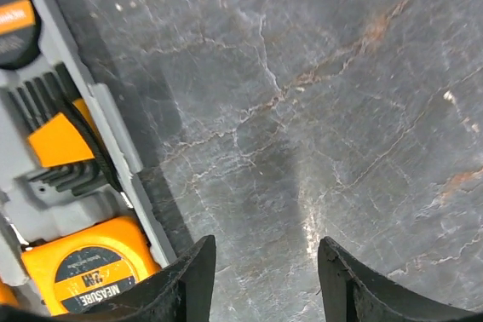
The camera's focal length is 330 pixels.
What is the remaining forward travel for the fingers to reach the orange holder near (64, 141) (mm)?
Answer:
approximately 48 mm
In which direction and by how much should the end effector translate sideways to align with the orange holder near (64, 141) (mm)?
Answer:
99 mm left
